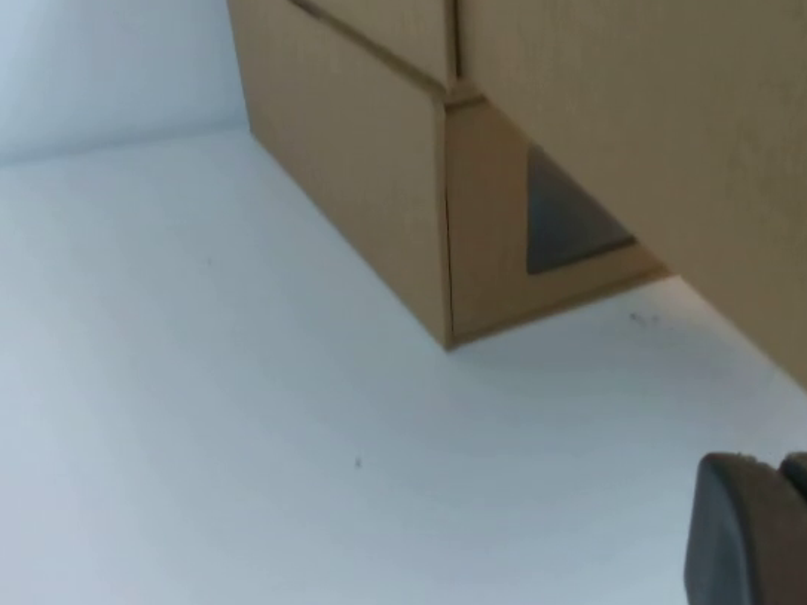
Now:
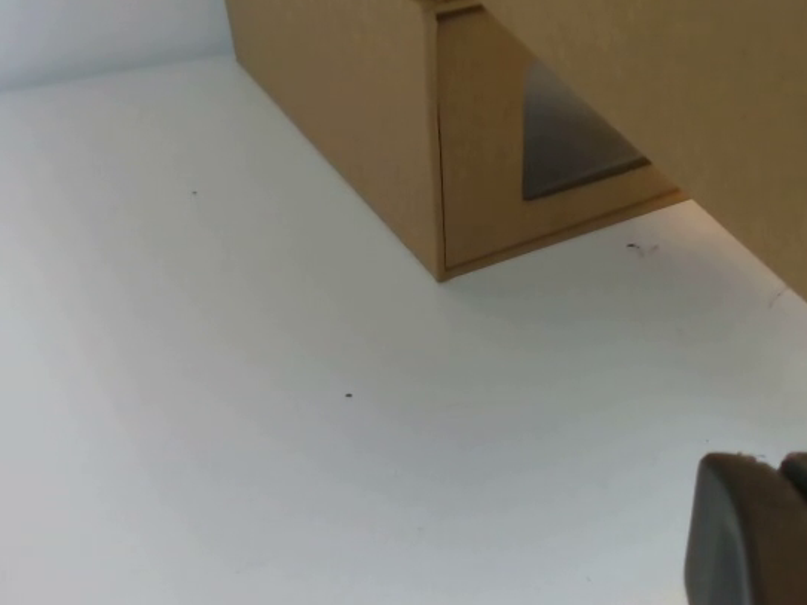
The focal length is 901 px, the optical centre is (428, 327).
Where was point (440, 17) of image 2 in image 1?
[448, 108]
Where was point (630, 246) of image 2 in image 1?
[632, 316]
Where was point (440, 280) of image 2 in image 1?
[448, 348]
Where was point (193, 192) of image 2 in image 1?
[210, 262]
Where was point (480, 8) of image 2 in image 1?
[484, 99]
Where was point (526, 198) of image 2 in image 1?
[531, 272]
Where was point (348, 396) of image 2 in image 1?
[359, 463]
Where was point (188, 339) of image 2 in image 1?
[204, 407]
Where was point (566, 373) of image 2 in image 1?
[570, 442]
